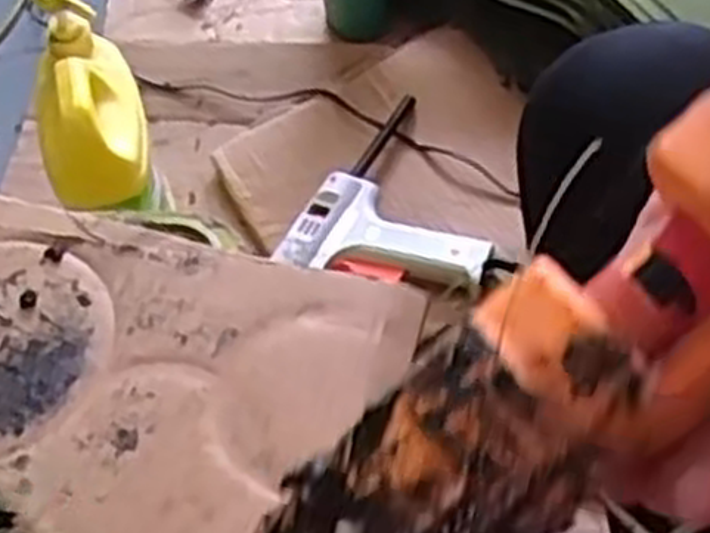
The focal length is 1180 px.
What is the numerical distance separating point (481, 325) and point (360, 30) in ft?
2.961

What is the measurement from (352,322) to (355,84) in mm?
556

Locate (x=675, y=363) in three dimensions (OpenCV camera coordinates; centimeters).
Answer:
(7.1, 2.1, 25.8)

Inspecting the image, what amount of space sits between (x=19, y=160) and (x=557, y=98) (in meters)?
0.661

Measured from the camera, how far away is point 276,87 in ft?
3.528

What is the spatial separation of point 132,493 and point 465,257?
0.465 metres

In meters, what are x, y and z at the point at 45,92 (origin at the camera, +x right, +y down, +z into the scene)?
(-0.220, -0.125, 0.841)

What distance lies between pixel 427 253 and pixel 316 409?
432 mm

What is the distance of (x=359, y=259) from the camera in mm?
931

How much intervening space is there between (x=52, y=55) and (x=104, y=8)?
1.151 feet

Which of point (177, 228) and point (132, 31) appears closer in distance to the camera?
point (177, 228)

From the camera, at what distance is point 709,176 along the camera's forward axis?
24.0 cm

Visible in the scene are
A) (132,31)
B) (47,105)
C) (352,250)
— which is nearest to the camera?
(47,105)

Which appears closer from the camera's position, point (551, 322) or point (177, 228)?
point (551, 322)

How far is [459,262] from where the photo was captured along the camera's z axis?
917 millimetres

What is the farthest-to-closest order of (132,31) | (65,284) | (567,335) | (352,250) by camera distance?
(132,31) > (352,250) > (65,284) > (567,335)

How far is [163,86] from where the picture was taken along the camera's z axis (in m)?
1.097

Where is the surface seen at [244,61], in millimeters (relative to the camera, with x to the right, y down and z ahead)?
(-103, -192, 1092)

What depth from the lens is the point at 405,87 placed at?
1042 mm

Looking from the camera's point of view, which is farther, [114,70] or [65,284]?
[114,70]

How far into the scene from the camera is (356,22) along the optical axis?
3.649ft

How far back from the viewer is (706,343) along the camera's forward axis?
256 millimetres

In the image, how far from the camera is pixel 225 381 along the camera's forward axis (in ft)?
1.720
